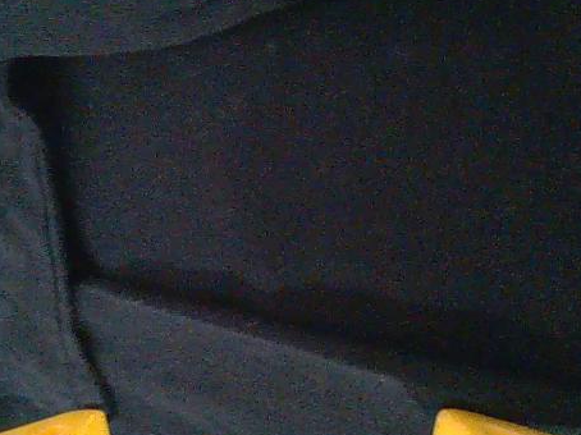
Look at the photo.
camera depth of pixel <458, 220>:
82 millimeters.
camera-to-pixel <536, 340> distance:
81 millimeters.
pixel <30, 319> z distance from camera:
154 millimeters.
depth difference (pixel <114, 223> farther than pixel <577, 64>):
61 millimeters.
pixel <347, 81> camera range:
86 millimeters.
